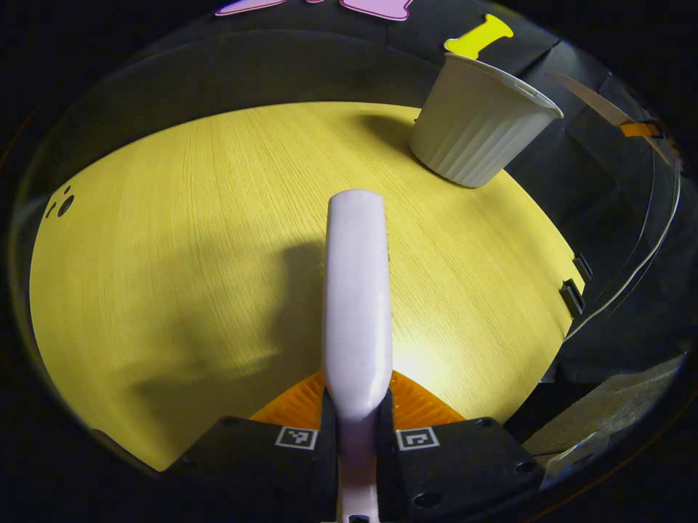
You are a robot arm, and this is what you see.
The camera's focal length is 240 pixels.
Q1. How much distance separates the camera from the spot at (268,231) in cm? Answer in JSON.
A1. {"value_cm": 21.3}

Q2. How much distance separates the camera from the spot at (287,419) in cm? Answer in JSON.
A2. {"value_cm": 7.7}

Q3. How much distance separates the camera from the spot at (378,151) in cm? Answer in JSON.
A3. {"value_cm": 31.9}

